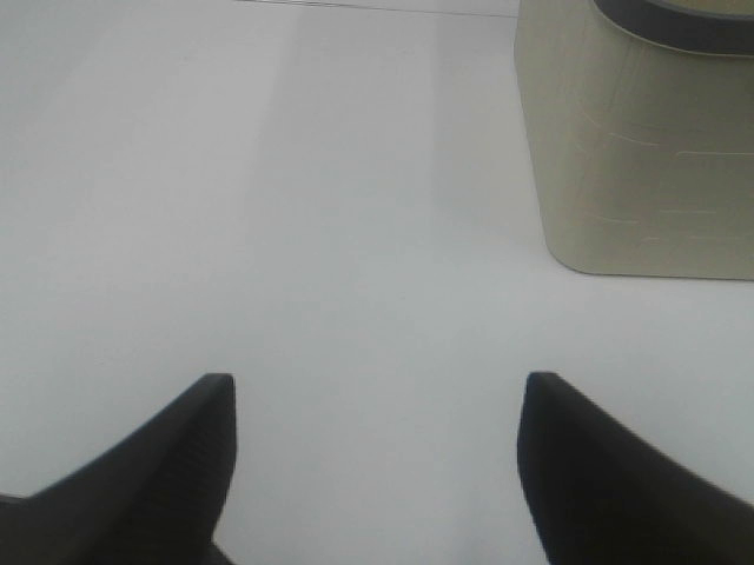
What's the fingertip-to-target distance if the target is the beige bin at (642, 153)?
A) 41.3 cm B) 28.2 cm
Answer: B
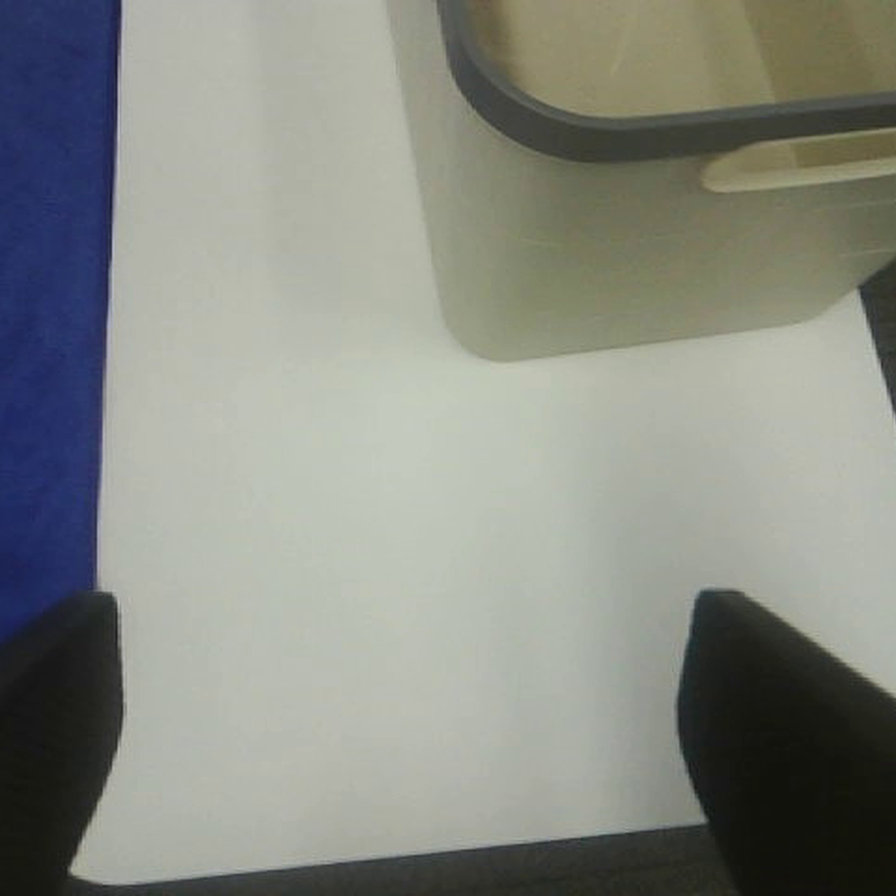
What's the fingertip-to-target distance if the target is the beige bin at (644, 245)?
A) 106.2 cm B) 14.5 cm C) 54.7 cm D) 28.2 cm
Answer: D
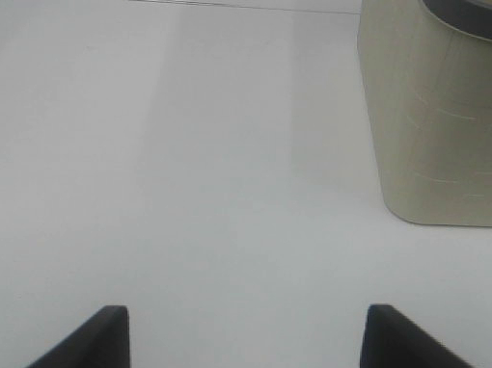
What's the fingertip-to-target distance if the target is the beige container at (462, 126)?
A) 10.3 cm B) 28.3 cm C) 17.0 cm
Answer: B
